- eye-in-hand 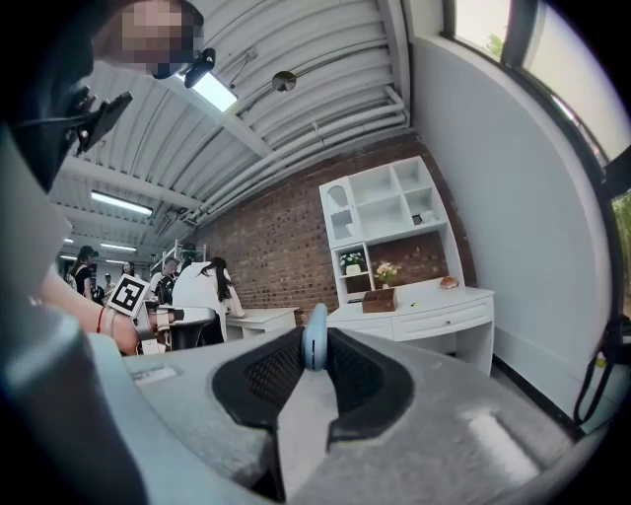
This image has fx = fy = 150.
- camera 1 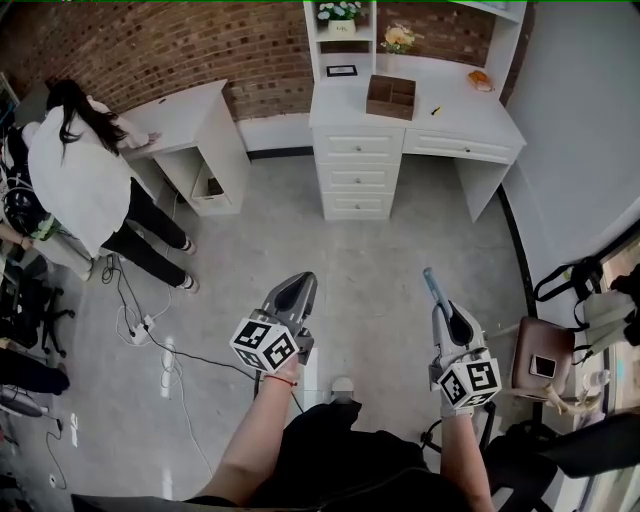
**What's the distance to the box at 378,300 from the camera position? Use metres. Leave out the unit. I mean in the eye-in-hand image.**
0.82

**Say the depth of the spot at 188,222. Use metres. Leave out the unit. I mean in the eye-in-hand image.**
2.58

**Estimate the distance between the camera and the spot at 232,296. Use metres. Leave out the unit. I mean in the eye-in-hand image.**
1.25

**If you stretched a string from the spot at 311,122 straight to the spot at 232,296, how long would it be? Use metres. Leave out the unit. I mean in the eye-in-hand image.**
2.23

